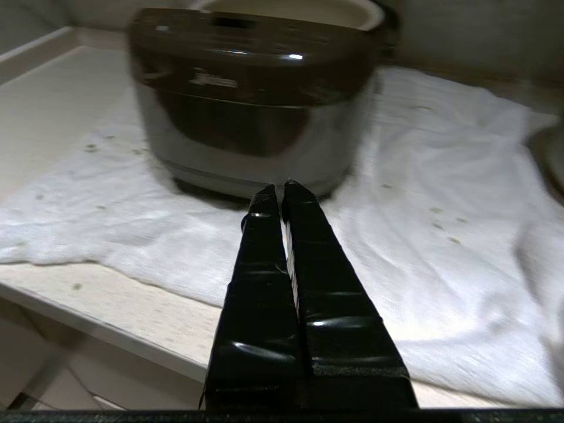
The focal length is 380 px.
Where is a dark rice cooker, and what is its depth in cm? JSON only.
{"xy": [254, 100], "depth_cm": 32.1}
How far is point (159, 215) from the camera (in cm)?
43.6
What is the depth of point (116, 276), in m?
0.390
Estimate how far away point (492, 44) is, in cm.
60.5
